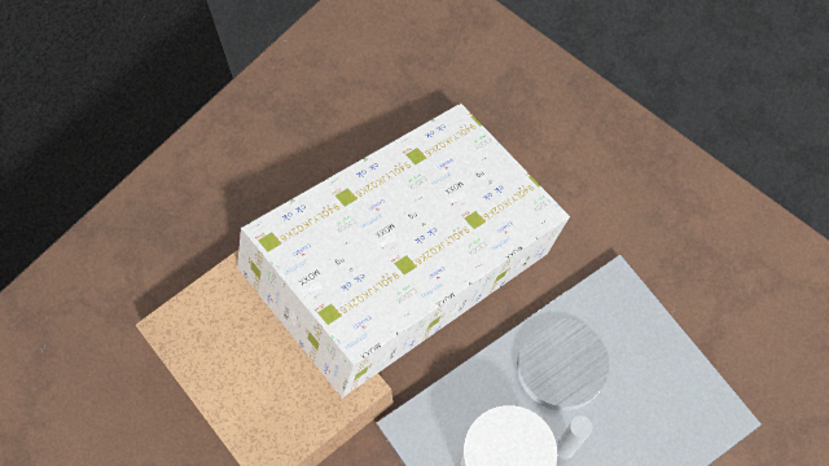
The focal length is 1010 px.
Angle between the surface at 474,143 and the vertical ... 75 deg
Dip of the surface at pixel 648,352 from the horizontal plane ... 0 deg
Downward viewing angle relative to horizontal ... 68 deg
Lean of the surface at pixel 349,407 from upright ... 90 deg
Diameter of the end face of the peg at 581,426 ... 1.1 cm
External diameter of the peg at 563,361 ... 5.3 cm
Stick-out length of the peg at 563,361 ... 1.1 cm
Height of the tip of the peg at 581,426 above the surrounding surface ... 6.6 cm
